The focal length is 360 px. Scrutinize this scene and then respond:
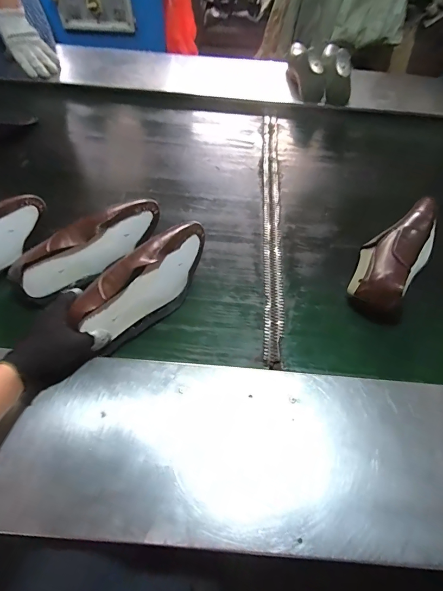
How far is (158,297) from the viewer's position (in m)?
0.586

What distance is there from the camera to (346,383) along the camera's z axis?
51.8 centimetres

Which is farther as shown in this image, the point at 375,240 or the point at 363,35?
the point at 363,35

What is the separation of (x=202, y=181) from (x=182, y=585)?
2.386 ft

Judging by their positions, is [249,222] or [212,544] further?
[249,222]

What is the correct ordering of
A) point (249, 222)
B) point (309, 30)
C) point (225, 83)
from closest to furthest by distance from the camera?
point (249, 222) < point (225, 83) < point (309, 30)

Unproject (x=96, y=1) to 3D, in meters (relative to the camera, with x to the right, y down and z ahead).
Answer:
(-0.622, -1.458, 1.766)

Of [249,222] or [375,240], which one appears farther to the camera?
[249,222]

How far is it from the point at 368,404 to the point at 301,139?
0.697 meters

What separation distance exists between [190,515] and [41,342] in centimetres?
29.0

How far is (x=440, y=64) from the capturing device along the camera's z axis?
1260 mm

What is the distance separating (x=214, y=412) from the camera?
0.489 metres

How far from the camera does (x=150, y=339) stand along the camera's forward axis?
22.57 inches

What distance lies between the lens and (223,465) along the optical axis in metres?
0.456

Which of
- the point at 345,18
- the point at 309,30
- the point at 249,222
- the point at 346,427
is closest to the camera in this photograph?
the point at 346,427

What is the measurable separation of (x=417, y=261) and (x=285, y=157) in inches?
16.12

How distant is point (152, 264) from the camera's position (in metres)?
0.557

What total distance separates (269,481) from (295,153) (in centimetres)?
73.6

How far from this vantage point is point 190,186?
2.572ft

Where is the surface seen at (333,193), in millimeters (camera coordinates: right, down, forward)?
(254, -232, 806)

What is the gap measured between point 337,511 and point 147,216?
536 millimetres

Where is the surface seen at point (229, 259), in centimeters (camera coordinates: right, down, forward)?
(1.5, -6.9, 67.6)

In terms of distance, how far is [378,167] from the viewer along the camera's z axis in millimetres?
875
